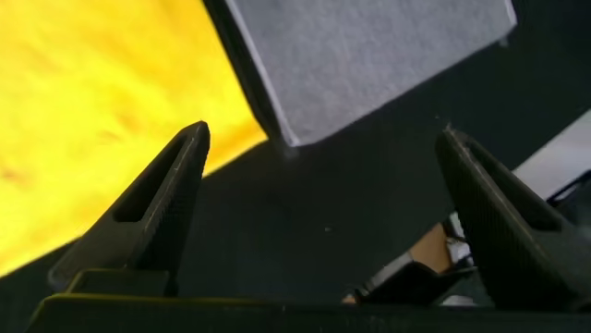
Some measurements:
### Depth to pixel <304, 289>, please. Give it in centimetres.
30 centimetres

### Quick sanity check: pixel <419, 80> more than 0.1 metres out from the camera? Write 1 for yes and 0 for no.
1

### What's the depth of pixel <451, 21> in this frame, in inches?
13 inches

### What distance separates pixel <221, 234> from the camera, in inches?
11 inches

